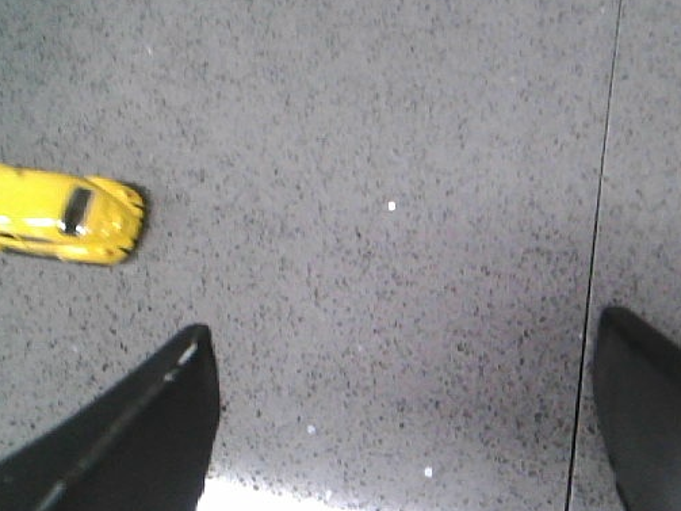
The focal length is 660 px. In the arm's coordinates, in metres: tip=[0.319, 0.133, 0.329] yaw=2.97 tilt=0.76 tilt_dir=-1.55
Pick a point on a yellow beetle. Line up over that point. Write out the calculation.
Yellow beetle: pixel (26, 212)
Going straight down, the gripper lands at: (497, 421)
Gap right in the picture ≈ -0.227 m
Gap up in the picture ≈ 0.104 m
Picture right, in the arm's axes = (cos(yaw), sin(yaw)) = (cos(2.97), sin(2.97)) = (-0.985, 0.171)
Picture up, in the arm's axes = (-sin(yaw), cos(yaw)) = (-0.171, -0.985)
Move = gap right · picture right + gap up · picture up = -0.227 · (-0.985, 0.171) + 0.104 · (-0.171, -0.985) = (0.206, -0.141) m
Target = tip + move = (0.319, 0.133) + (0.206, -0.141) = (0.525, -0.008) m
Length of the move = √(0.206² + (-0.141)²) = 0.250 m
Lined up before moving (within 0.02 m)? 0.250 ≥ 0.02, so no
